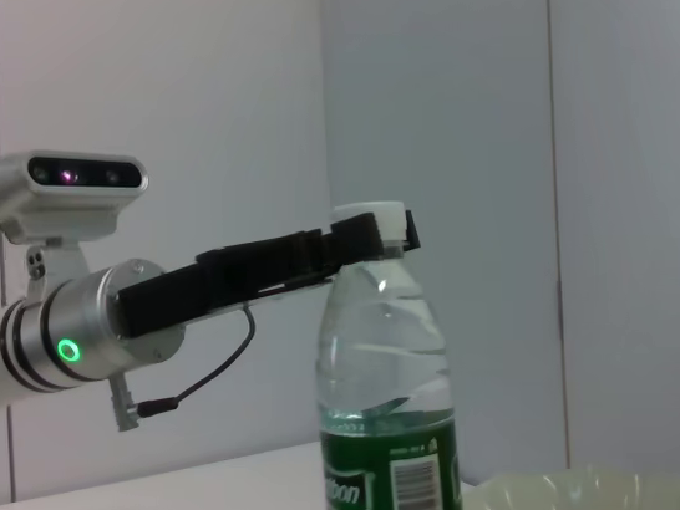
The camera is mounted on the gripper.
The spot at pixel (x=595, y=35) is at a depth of 605 millimetres.
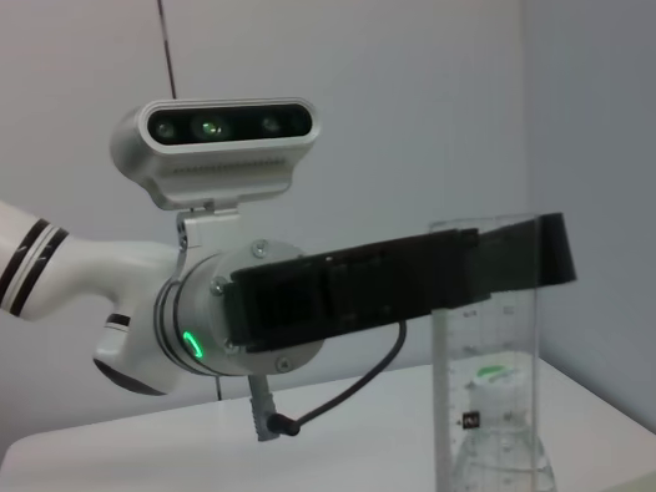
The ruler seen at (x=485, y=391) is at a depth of 397 millimetres.
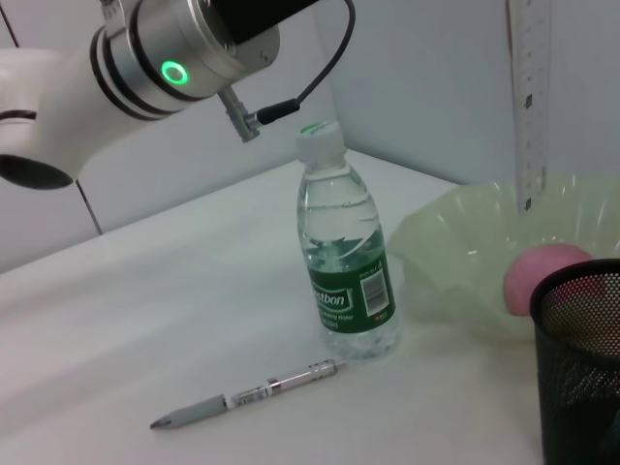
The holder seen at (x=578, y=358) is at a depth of 261 millimetres.
